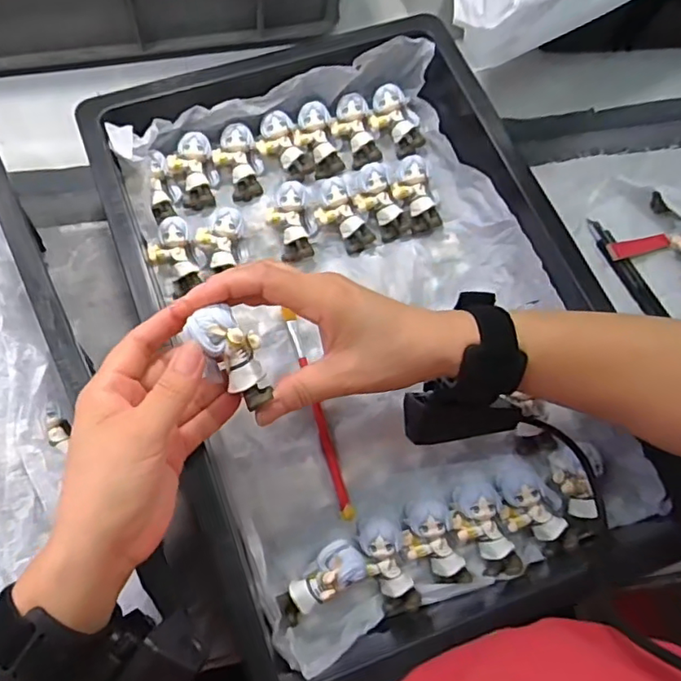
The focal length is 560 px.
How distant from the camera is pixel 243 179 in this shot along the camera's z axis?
0.463m

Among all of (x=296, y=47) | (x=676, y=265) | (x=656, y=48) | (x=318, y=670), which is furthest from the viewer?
(x=656, y=48)

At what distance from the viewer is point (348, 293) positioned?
306 mm

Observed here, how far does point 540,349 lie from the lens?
36.1cm

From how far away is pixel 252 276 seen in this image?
288 millimetres

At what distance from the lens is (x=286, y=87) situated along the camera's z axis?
45.8 centimetres

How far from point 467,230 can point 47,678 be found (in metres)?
0.414

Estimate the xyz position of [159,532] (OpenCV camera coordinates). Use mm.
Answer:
(-94, 99, 276)

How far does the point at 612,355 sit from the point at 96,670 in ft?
1.034

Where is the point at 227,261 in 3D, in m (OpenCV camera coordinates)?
(-0.089, -0.061, 0.428)

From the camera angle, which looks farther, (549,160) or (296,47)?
(549,160)

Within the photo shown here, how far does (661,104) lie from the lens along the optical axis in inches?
22.51

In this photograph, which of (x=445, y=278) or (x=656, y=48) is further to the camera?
(x=656, y=48)

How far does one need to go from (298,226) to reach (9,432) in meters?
0.263

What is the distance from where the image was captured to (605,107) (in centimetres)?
56.8

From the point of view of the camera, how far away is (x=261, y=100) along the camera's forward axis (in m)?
0.457

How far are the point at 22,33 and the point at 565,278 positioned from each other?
516mm

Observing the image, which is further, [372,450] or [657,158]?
[657,158]

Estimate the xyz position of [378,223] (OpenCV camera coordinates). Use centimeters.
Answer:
(3.0, -9.8, 47.8)

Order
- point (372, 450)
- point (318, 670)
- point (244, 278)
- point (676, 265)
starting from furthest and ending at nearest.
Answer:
point (676, 265), point (372, 450), point (318, 670), point (244, 278)

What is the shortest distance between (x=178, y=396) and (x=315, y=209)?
246 millimetres

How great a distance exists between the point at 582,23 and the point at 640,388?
1.150 feet

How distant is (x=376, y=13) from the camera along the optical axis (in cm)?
58.7
